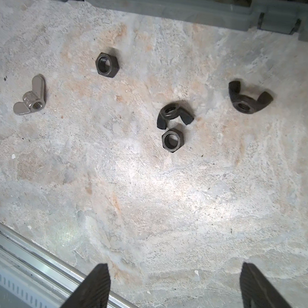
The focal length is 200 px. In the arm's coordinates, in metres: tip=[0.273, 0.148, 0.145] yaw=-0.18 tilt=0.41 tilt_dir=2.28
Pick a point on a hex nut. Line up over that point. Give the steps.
Hex nut: pixel (107, 63)
Spot straight below the gripper: (212, 182)
Error right in the image ≈ -0.119 m
Error up in the image ≈ 0.117 m
Image right, in the arm's axes = (cos(yaw), sin(yaw)) = (cos(-0.18), sin(-0.18)) = (0.984, -0.179)
Image up, in the arm's axes = (-sin(yaw), cos(yaw)) = (0.179, 0.984)
Move = error right × image right + error up × image up = -0.119 × (0.984, -0.179) + 0.117 × (0.179, 0.984) = (-0.096, 0.136) m
Goal = tip + move = (0.273, 0.148) + (-0.096, 0.136) = (0.177, 0.284) m
Distance to move = √((-0.096)² + 0.136²) = 0.166 m
Lined up before moving (within 0.02 m)? 0.166 ≥ 0.02, so no
